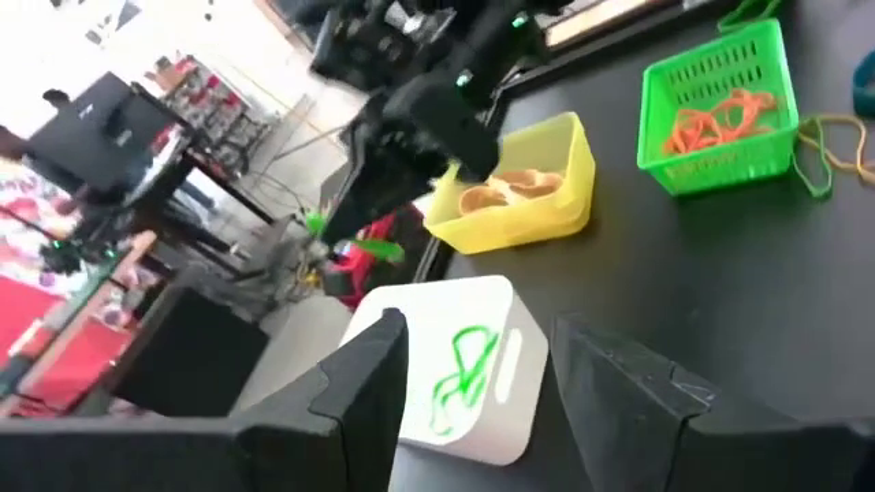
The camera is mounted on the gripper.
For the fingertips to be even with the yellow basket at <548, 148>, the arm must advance 433 mm.
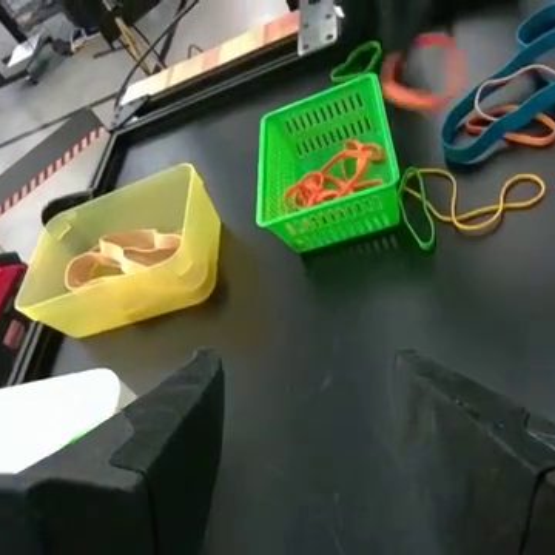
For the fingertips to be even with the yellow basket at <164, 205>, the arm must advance 403 mm.
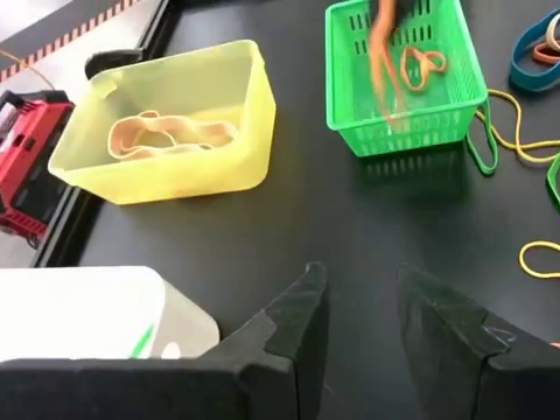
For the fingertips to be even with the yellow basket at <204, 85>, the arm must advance 297 mm.
